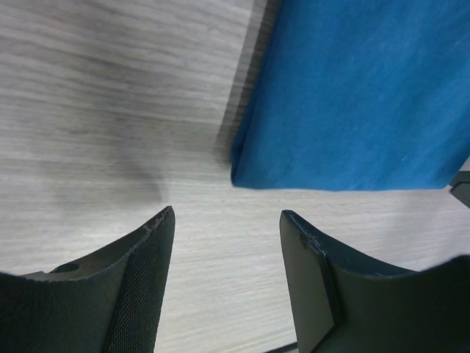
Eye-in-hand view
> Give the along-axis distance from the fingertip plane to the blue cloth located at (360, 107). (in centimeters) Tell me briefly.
5.9 centimetres in the pointing direction.
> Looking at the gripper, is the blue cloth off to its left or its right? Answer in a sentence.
I'm going with right.
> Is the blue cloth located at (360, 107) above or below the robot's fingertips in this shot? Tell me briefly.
In the shot, the blue cloth located at (360, 107) is above the robot's fingertips.
